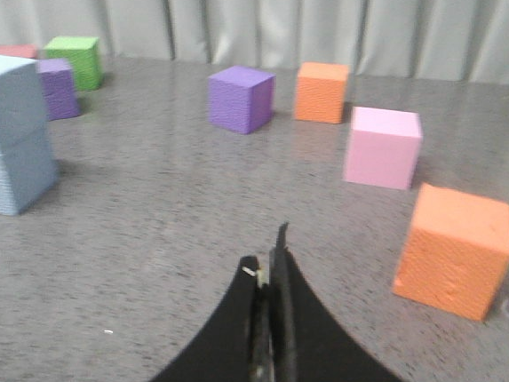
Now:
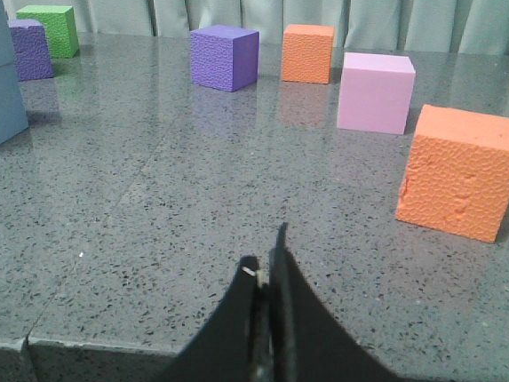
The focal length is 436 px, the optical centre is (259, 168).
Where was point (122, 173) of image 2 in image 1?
[143, 237]
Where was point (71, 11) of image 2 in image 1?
[97, 44]
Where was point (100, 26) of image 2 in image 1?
[122, 47]
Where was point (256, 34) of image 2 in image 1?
[271, 78]
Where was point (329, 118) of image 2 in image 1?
[337, 168]
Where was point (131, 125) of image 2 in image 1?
[152, 177]
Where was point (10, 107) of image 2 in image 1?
[42, 167]
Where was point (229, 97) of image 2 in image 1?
[243, 141]
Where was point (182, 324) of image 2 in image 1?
out of view
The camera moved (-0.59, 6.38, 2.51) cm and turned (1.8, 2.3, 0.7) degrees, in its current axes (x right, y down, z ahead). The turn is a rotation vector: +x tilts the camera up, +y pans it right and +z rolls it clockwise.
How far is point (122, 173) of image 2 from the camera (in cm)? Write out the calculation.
Same point in image 1: (143, 237)
Lens distortion: small
Without the rotation = (143, 237) rotated by (-1.8, -2.3, -0.7) degrees = (124, 254)
Shift in y = 254 − 173 = 81 px
Pixels from centre = 254 − 168 = 86 px
Depth = (focal length × move down − pixels from centre × move ahead) ÷ shift = (436 × 6.38 − 86 × 2.51) ÷ 81 = (2781.68 − 215.86) ÷ 81 = 2565.82 ÷ 81 = 31.7 cm
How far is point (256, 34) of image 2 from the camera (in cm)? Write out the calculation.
Same point in image 1: (271, 78)
Lens distortion: small
Without the rotation = (271, 78) rotated by (-1.8, -2.3, -0.7) degrees = (252, 92)
Shift in y = 92 − 34 = 58 px
Pixels from centre = 92 − 168 = -76 px
Depth = (focal length × move down − pixels from centre × move ahead) ÷ shift = (436 × 6.38 − (-76) × 2.51) ÷ 58 = (2781.68 − (-190.76)) ÷ 58 = 2972.44 ÷ 58 = 51.2 cm
